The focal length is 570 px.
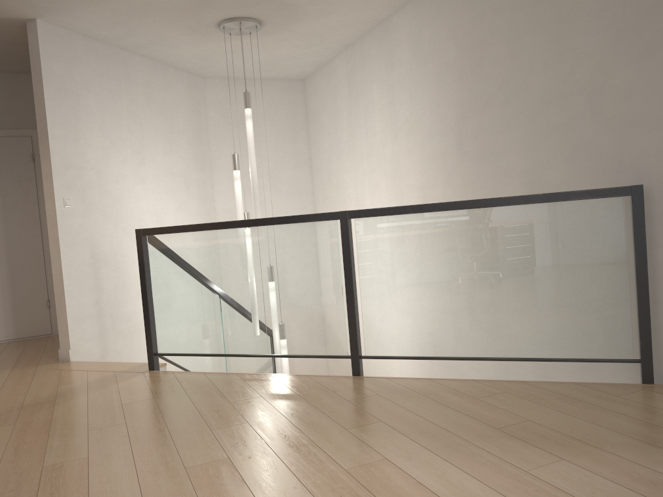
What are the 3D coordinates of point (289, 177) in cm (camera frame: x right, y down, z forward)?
(-51, -86, 696)

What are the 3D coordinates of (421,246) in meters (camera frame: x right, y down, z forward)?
(0.52, -0.01, 3.29)

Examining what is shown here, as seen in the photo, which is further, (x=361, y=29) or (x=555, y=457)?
(x=361, y=29)

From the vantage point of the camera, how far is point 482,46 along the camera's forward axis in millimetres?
3964

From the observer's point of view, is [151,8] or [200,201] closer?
[151,8]

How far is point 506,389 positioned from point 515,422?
0.48 m

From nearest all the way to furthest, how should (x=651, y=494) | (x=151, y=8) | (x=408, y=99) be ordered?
(x=651, y=494) → (x=151, y=8) → (x=408, y=99)

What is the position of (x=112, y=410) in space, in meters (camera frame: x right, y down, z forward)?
(-1.21, 0.90, 3.18)

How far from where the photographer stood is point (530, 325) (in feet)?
10.2

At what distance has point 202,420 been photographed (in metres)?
2.89

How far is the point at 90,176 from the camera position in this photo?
4886 mm

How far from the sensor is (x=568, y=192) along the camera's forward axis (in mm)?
2964

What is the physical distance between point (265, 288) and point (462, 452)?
70.7 inches

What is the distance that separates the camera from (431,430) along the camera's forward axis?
2.51 metres

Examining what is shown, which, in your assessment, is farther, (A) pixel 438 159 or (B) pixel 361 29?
(B) pixel 361 29

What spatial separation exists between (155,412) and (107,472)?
746mm

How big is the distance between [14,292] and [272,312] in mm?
3553

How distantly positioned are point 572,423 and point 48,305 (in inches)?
208

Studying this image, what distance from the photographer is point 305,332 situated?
3606mm

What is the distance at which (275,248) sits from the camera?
364 centimetres

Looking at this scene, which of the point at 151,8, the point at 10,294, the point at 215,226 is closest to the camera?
the point at 215,226

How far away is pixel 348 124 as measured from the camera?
6.01 m

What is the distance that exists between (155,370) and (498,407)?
7.96ft
